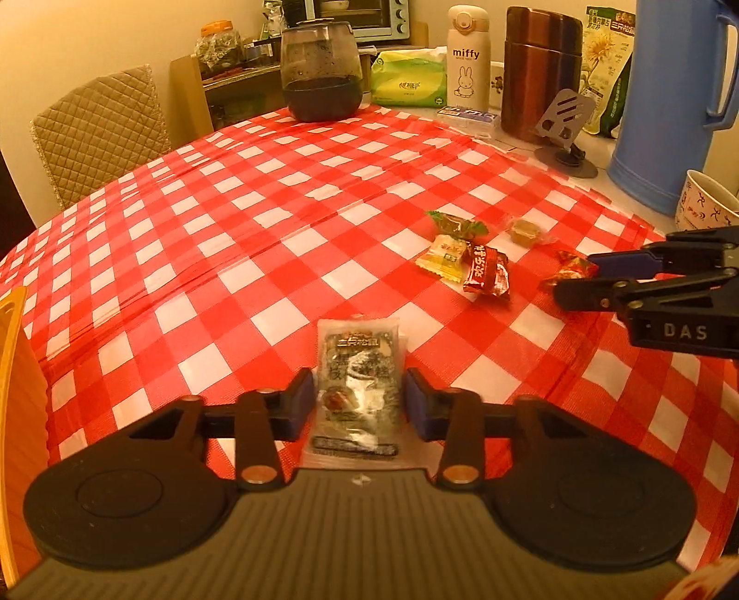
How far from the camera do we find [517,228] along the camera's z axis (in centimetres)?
24.3

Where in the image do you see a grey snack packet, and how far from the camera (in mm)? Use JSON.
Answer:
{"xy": [358, 393], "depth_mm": 141}

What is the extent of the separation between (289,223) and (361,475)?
0.803 ft

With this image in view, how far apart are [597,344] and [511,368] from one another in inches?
2.51

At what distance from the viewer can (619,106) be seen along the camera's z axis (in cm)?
39.3

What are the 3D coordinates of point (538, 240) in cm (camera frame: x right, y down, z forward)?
(13.9, -3.9, 24.0)

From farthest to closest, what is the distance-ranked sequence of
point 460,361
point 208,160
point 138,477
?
point 208,160 → point 460,361 → point 138,477

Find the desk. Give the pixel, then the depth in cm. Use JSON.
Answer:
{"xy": [259, 222], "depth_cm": 28.6}

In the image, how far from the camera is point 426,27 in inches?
41.16

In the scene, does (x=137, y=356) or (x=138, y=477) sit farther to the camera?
(x=137, y=356)

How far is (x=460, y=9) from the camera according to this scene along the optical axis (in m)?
0.347

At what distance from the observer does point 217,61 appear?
2.842ft

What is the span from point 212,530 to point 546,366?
0.586 ft

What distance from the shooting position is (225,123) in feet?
3.730

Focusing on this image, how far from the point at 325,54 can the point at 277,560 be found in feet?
1.753

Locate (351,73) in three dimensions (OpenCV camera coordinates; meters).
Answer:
(-0.013, -0.329, 0.445)

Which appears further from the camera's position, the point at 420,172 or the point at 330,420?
the point at 420,172

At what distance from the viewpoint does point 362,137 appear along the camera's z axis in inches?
16.34

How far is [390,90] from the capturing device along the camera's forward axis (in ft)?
1.705
